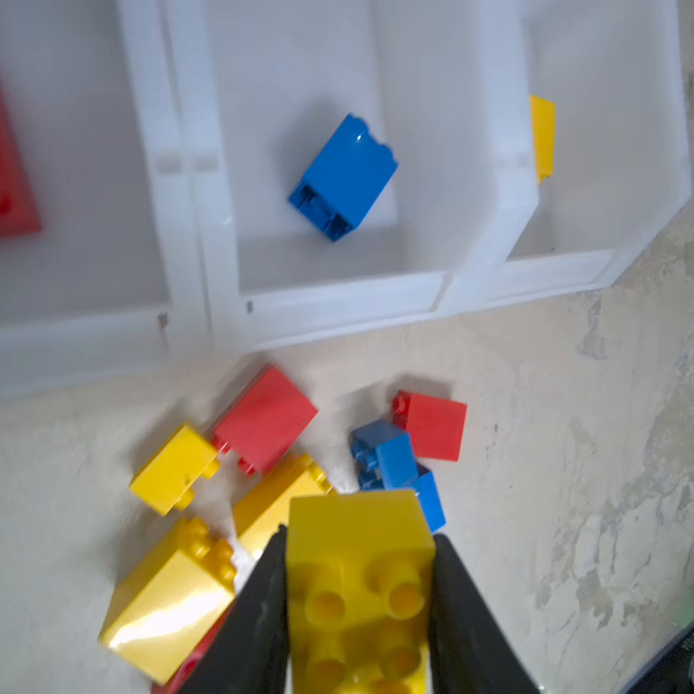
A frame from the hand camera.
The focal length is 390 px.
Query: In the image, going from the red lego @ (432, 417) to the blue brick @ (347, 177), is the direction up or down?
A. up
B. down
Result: A
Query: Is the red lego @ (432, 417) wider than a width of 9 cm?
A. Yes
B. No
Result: B
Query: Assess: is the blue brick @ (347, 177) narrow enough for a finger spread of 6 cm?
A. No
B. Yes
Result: B
